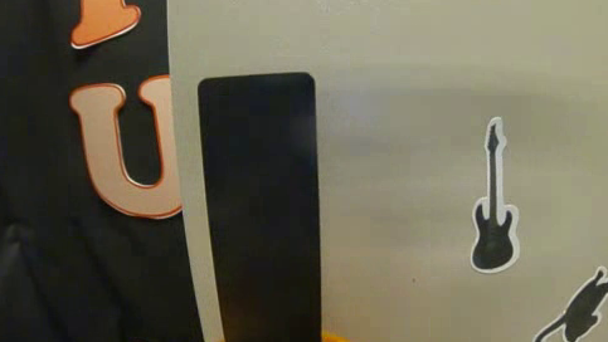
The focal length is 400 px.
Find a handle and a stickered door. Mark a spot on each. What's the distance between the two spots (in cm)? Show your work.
Handle: pixel (258, 234), depth ~ 12.0 cm
Stickered door: pixel (533, 57), depth ~ 13.5 cm
Offset in the image plane ~ 13.2 cm
Depth offset = 13.5 - 12.0 = 1.5 cm
Total distance = sqrt(offset in the image plane**2 + depth offset**2) = sqrt(13.2**2 + 1.5**2) = 13.3 cm
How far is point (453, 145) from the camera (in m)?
0.145
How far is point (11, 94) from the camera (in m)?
0.667
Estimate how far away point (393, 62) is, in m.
0.145
